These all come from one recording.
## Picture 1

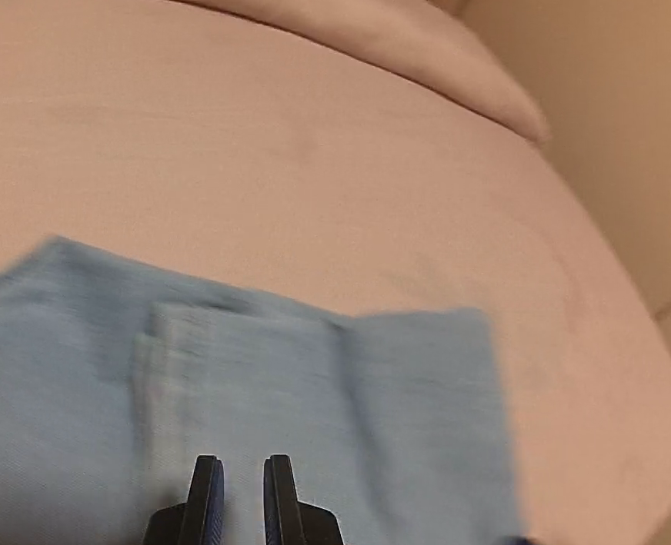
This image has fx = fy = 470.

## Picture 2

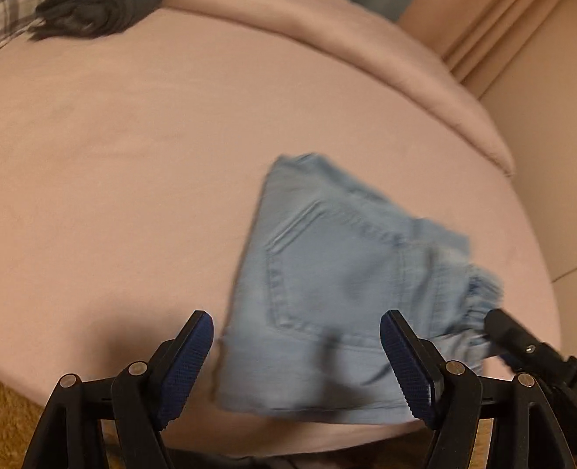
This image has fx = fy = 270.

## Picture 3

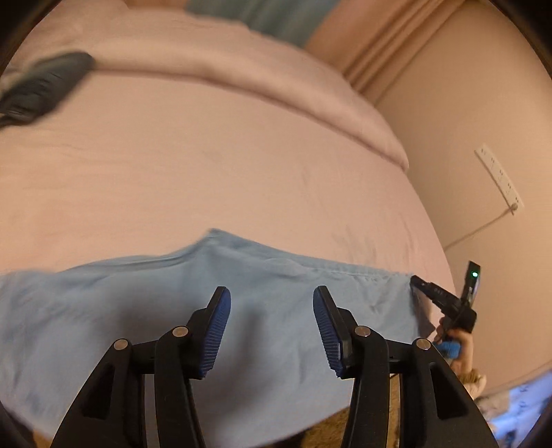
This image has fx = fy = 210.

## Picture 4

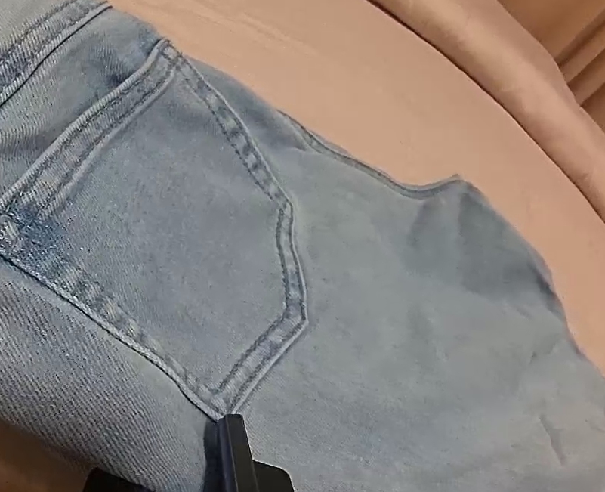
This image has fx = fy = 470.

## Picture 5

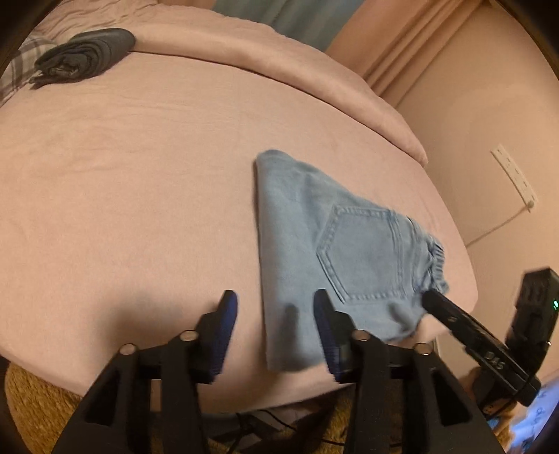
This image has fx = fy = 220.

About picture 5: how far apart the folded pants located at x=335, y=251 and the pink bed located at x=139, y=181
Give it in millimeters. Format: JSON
{"result_mm": 194}
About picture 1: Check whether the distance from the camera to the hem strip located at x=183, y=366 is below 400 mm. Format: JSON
{"result": true}
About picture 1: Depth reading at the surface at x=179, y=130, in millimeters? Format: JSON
{"result_mm": 306}
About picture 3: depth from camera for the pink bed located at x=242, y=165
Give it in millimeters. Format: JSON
{"result_mm": 320}
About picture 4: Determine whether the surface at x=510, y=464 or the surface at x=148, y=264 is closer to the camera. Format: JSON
{"result": "surface at x=148, y=264"}
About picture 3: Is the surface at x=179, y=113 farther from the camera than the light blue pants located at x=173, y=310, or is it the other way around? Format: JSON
{"result": "surface at x=179, y=113"}
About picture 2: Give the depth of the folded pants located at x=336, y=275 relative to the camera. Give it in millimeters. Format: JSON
{"result_mm": 179}
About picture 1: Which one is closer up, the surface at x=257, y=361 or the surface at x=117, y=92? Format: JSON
{"result": "surface at x=257, y=361"}
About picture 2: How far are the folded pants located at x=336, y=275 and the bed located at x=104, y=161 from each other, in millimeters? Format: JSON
{"result_mm": 204}
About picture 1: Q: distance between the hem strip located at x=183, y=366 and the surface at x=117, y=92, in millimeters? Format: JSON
{"result_mm": 233}
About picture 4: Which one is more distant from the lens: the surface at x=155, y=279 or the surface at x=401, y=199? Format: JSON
{"result": "surface at x=401, y=199"}
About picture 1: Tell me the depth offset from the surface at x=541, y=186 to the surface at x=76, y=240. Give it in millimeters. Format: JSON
{"result_mm": -502}
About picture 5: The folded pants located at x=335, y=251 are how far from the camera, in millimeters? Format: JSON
{"result_mm": 192}
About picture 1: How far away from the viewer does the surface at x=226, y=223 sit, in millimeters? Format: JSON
{"result_mm": 264}
